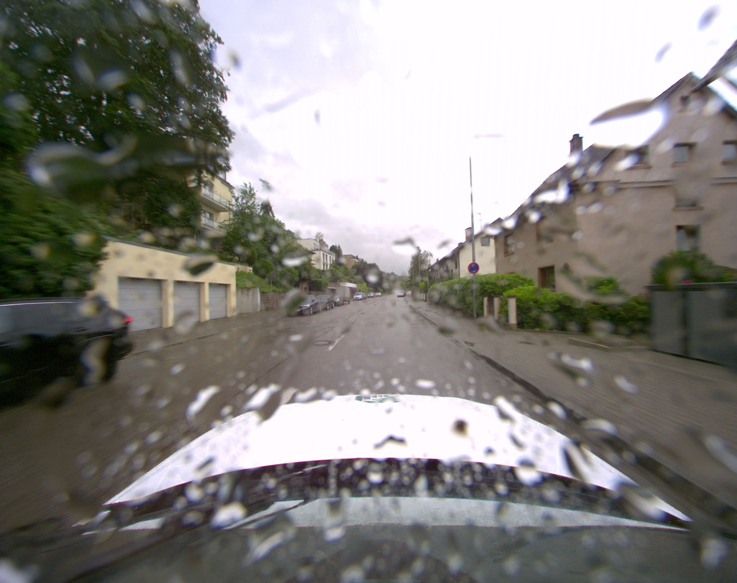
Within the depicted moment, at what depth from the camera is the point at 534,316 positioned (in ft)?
34.8

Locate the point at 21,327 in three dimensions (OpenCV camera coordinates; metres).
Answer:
(-5.53, 0.59, 4.33)

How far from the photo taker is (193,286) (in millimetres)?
15836

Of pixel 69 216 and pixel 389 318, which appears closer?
pixel 69 216

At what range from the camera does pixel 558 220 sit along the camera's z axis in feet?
48.4

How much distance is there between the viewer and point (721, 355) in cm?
459

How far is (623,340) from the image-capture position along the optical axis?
6.39m

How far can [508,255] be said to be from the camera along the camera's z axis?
21068 millimetres

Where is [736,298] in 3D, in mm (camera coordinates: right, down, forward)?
(5790, 133, 4400)

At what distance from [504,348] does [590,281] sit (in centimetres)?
781

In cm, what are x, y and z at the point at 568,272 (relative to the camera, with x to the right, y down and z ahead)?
(997, -86, 1411)

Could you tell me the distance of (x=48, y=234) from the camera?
25.4ft

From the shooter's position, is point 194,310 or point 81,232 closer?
point 81,232

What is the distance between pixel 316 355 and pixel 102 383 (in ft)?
13.4

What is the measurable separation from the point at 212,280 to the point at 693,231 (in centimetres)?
2561

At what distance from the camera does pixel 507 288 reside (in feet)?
43.7

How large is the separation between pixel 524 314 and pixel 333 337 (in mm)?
7364

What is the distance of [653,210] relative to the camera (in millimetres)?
13040

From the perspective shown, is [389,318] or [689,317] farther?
[389,318]

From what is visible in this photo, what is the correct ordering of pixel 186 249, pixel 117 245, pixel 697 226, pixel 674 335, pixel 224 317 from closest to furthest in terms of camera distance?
1. pixel 674 335
2. pixel 117 245
3. pixel 697 226
4. pixel 224 317
5. pixel 186 249

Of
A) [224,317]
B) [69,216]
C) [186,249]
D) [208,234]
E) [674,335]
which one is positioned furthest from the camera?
[208,234]

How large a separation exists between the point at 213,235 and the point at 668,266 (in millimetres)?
37761

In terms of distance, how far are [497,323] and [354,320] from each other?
22.8 ft
